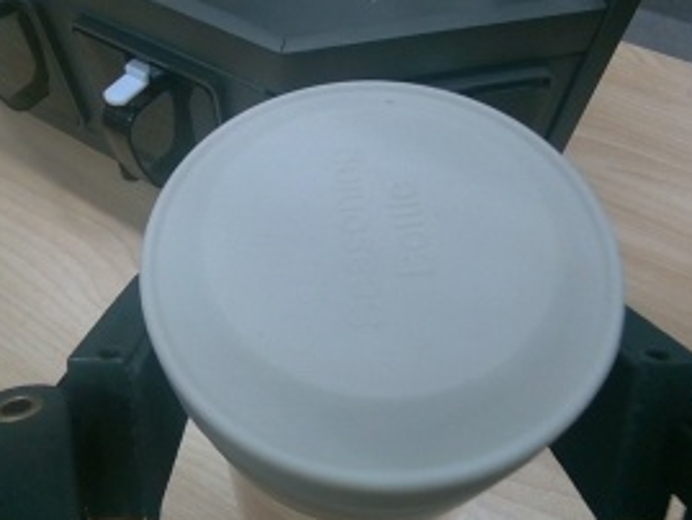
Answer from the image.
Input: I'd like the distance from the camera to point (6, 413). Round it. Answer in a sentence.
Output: I'd say 6 cm.
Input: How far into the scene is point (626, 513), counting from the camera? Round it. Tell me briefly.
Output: Estimated at 8 cm.
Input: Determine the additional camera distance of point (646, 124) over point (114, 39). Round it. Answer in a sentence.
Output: Point (646, 124) is 15 cm farther back.
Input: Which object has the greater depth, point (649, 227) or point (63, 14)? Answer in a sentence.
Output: The more distant is point (649, 227).
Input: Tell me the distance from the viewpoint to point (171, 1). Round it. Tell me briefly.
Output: Close to 20 cm.
